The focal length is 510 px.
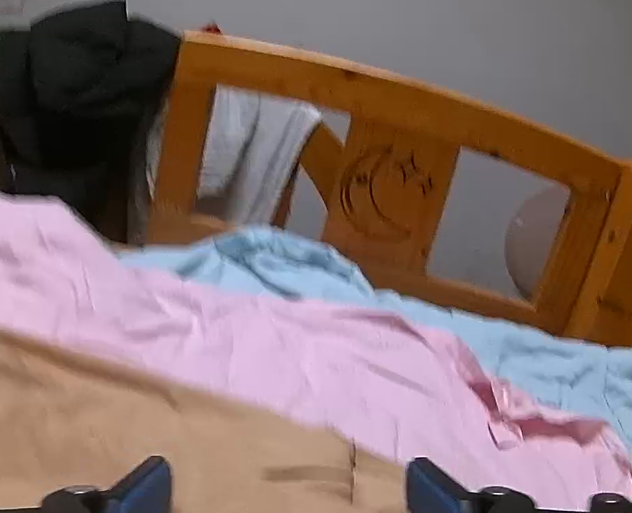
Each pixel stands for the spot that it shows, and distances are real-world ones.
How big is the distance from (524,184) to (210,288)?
1.939 meters

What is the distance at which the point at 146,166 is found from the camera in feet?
3.000

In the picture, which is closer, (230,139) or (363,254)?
(363,254)

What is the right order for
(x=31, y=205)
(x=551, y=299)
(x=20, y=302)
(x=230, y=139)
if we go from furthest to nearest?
1. (x=230, y=139)
2. (x=551, y=299)
3. (x=31, y=205)
4. (x=20, y=302)

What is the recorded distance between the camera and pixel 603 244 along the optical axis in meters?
0.540

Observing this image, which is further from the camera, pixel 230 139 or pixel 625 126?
pixel 625 126

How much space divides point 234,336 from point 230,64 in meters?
0.291

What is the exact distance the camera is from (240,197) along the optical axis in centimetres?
97.9

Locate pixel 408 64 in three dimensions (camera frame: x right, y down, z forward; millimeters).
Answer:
(379, -799, 2000)

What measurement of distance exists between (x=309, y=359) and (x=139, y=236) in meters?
0.684

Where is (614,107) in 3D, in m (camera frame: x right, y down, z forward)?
(1.318, -0.717, 1.968)

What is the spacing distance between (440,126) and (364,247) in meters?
0.155

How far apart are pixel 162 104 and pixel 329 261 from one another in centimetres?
53.9

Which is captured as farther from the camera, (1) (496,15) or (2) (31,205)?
(1) (496,15)

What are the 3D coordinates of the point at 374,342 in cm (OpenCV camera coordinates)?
(5.0, 7.2, 43.5)

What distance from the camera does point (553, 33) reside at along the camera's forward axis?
75.31 inches

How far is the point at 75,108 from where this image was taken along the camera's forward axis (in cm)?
75.3

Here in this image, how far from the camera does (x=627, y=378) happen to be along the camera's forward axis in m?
0.456

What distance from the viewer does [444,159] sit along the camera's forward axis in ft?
1.755

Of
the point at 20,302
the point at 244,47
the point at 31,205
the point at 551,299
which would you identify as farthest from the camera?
the point at 551,299

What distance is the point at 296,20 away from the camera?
6.486 feet

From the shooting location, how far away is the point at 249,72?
517 millimetres

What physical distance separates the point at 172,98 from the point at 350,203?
224mm
